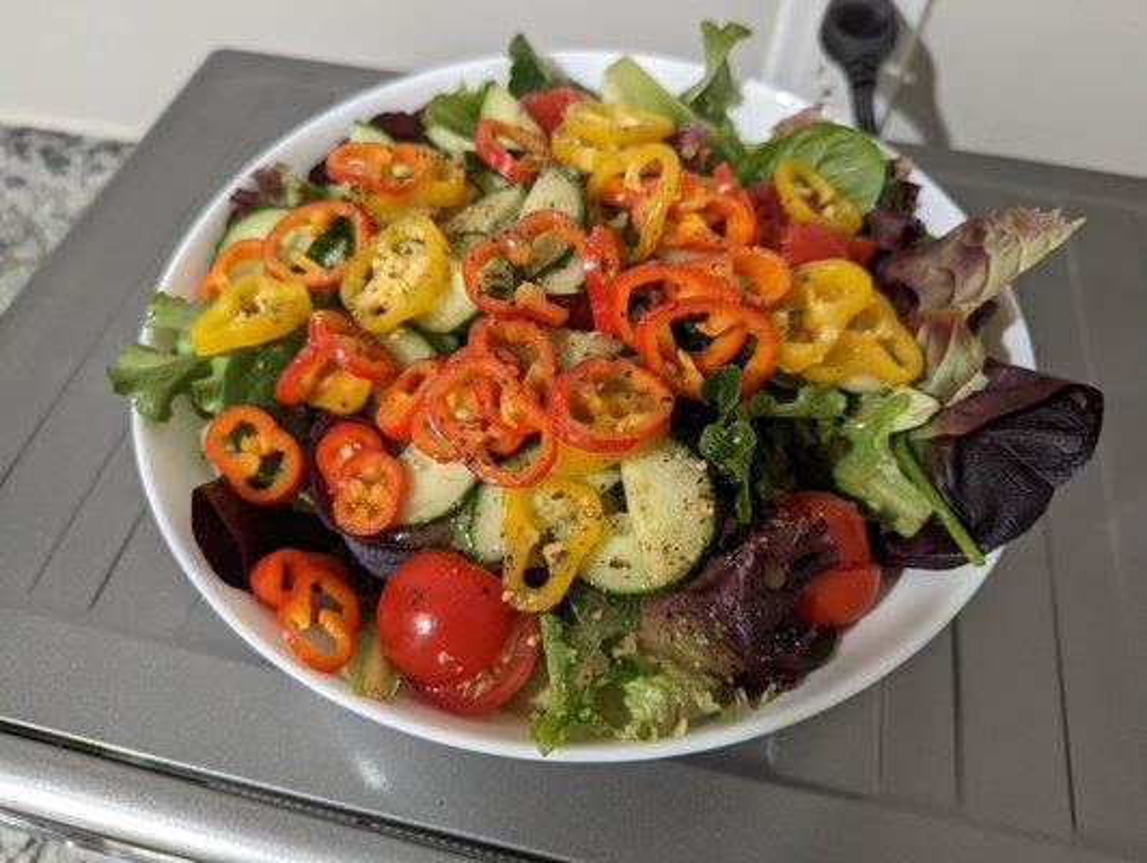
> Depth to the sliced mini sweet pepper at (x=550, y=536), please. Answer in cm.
around 35.4 cm
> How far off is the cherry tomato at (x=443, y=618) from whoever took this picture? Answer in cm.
around 34.6 cm
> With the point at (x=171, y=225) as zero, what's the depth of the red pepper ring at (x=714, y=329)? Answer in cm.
around -11.7 cm
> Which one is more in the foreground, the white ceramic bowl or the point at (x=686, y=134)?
the white ceramic bowl
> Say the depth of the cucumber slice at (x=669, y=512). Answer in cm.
around 34.9 cm
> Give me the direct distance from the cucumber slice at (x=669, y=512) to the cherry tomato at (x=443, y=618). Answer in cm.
around 5.6 cm
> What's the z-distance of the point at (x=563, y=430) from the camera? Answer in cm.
around 34.0 cm
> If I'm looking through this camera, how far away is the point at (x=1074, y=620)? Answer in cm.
around 39.0 cm
